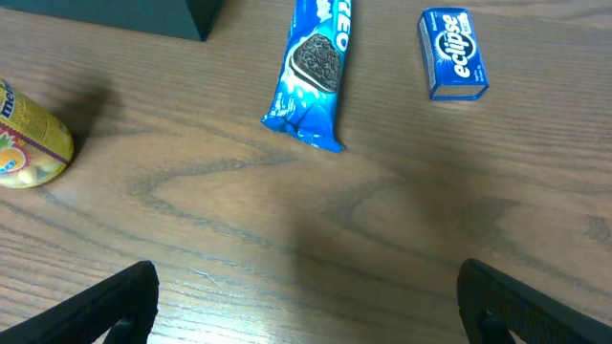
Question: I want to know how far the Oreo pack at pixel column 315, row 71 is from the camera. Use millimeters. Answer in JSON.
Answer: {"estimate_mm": 203}

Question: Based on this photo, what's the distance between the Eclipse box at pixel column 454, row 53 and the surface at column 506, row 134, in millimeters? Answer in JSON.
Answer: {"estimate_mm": 72}

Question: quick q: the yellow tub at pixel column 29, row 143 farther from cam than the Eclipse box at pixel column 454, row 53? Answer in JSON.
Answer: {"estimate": false}

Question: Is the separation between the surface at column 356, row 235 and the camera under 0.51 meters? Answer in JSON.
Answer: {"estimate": true}

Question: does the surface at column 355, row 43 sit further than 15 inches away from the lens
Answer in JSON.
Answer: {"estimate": false}

